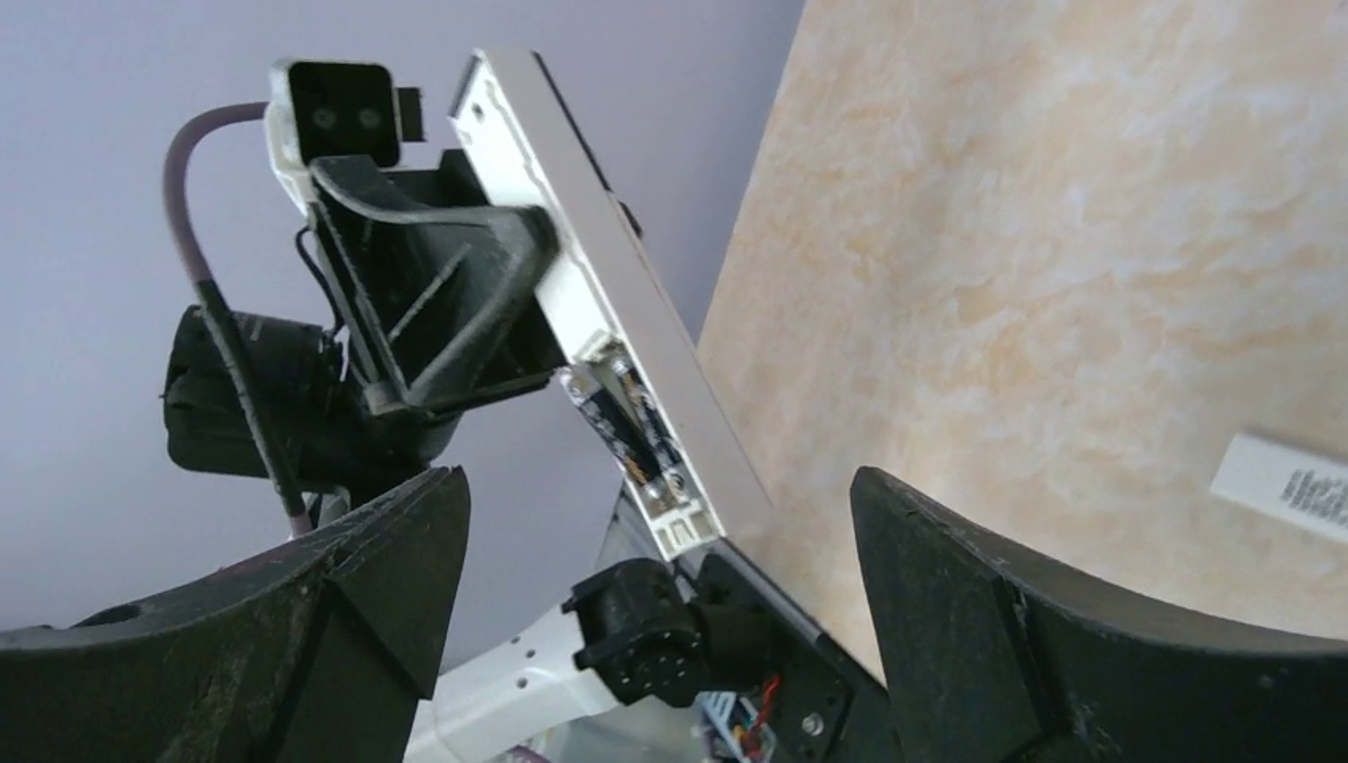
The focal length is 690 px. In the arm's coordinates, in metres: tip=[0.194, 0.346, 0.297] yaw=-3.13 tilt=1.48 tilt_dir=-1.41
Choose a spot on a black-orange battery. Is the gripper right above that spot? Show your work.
Black-orange battery: pixel (596, 404)
Spot straight below the gripper: (1250, 617)
Offset right in the image ≈ -0.027 m
Offset up in the image ≈ 0.030 m
Image right, in the arm's axes = (cos(yaw), sin(yaw)) = (cos(-3.13), sin(-3.13)) = (-1.000, -0.012)
Image up, in the arm's axes = (-sin(yaw), cos(yaw)) = (0.012, -1.000)
Move = offset right * image right + offset up * image up = -0.027 * (-1.000, -0.012) + 0.030 * (0.012, -1.000) = (0.027, -0.030) m
Goal = tip + move = (0.194, 0.346) + (0.027, -0.030) = (0.221, 0.316) m
Length of the move = sqrt(0.027^2 + (-0.030)^2) = 0.040 m
Lined up (within 0.02 m)? 0.040 >= 0.02, so no
